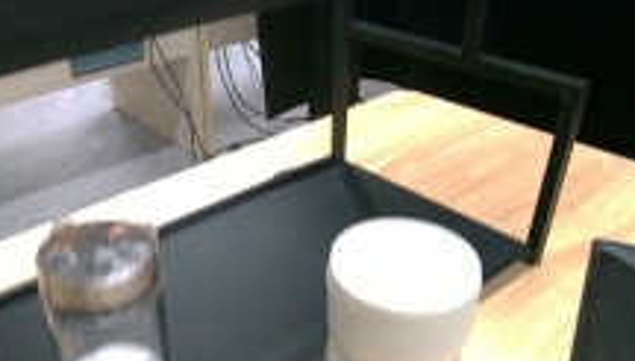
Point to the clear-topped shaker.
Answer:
[101, 324]

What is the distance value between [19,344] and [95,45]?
192mm

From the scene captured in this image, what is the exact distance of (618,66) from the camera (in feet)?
2.901

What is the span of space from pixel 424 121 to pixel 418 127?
0.068 ft

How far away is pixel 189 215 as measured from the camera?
50.1 cm

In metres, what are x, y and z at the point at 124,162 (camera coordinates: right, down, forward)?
(-0.644, -0.060, 2.075)

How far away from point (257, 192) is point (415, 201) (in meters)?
0.132

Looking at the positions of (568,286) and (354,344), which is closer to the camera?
(354,344)

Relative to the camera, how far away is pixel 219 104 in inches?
91.32

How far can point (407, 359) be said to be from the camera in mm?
229

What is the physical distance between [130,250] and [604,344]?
8.50 inches

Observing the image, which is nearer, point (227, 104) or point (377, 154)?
point (377, 154)

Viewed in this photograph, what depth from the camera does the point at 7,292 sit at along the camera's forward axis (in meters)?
0.403

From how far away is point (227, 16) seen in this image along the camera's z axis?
0.415 meters

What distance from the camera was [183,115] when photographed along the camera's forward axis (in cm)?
209.4

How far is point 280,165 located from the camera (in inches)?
24.67

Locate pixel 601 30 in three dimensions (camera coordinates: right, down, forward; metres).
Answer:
(0.354, -0.188, 0.893)
